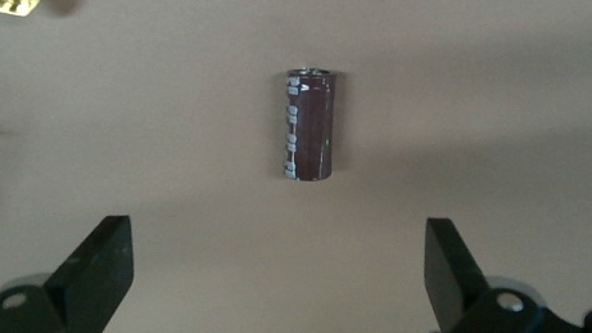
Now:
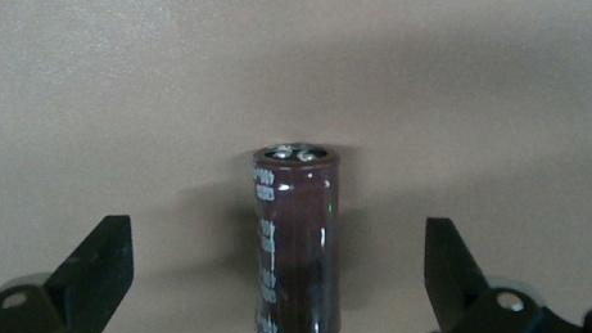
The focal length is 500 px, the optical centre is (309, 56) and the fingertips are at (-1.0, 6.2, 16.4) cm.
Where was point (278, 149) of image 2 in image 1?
[301, 69]
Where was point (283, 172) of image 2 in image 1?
[304, 79]
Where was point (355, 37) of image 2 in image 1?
[351, 7]
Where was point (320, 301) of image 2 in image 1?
[320, 153]
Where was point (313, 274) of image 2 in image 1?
[318, 138]
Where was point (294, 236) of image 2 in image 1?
[308, 116]
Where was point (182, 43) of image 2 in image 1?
[248, 5]
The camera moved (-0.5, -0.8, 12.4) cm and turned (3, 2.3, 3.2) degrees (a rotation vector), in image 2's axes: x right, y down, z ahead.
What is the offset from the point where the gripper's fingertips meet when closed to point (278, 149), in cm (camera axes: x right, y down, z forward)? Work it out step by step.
Same point in image 1: (301, 69)
Lens distortion: small
Corrected for the turn = (301, 69) rotated by (-3, -2.3, -3.2) degrees = (282, 96)
Parallax in y = 96 - 149 = -53 px
Pixels from centre = 96 - 56 = 40 px
Depth = (focal length · move down - pixels from centre · move ahead) / parallax = (500 · (-0.8) - 40 · 12.4) / (-53) = (-400 - 496) / (-53) = -896 / (-53) = 16.9 cm
Right of the camera = (x - centre x) · depth / focal length = (278 - 309) · 16.9 / 500 = -1.0 cm
Down from the camera = (y - centre y) · depth / focal length = (149 - 56) · 16.9 / 500 = 3.1 cm
From the fingertips = (right, down, depth) - fingertips = (-1.0, 3.1, 16.9) - (-1.0, 6.2, 16.4) = (0.0, -3.1, 0.5) cm
Between the fingers? no
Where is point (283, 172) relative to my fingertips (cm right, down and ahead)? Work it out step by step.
Same point in image 1: (304, 79)
Lens distortion: small
Corrected for the turn = (304, 79) rotated by (-3, -2.3, -3.2) degrees = (286, 106)
Parallax in y = 106 - 172 = -66 px
Pixels from centre = 106 - 56 = 50 px
Depth = (focal length · move down - pixels from centre · move ahead) / parallax = (500 · (-0.8) - 50 · 12.4) / (-66) = (-400 - 620) / (-66) = -1020 / (-66) = 15.5 cm
Right of the camera = (x - centre x) · depth / focal length = (283 - 309) · 15.5 / 500 = -0.8 cm
Down from the camera = (y - centre y) · depth / focal length = (172 - 56) · 15.5 / 500 = 3.6 cm
From the fingertips = (right, down, depth) - fingertips = (-0.8, 3.6, 15.5) - (-1.0, 6.2, 16.4) = (0.2, -2.6, -0.9) cm
Between the fingers? no
